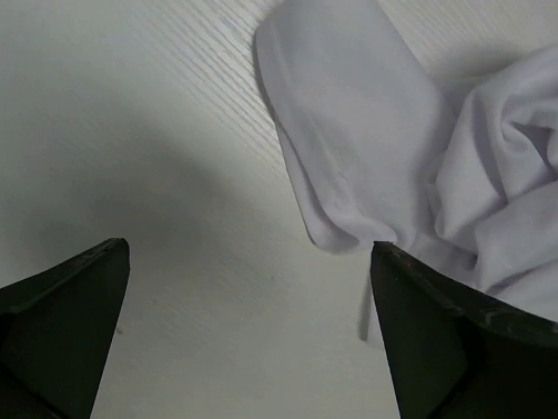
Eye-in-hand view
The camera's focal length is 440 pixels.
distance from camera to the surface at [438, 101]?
25.4 cm.

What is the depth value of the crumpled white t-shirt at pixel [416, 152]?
26.1 cm.

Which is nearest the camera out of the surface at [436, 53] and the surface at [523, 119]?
The surface at [523, 119].

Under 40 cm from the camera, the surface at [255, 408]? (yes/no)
Yes.

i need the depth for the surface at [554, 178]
22.9 cm.

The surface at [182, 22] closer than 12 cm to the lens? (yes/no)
No.

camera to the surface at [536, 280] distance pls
25.2 cm.

